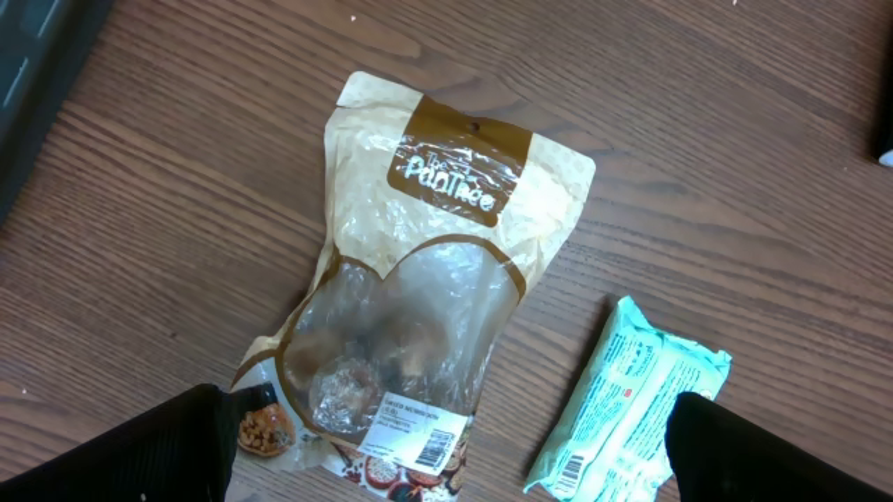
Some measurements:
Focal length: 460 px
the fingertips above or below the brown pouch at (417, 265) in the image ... below
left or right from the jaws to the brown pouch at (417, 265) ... left
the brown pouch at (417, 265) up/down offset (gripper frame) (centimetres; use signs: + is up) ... -4.3
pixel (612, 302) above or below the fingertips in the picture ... above
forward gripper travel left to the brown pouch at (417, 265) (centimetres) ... 14.8
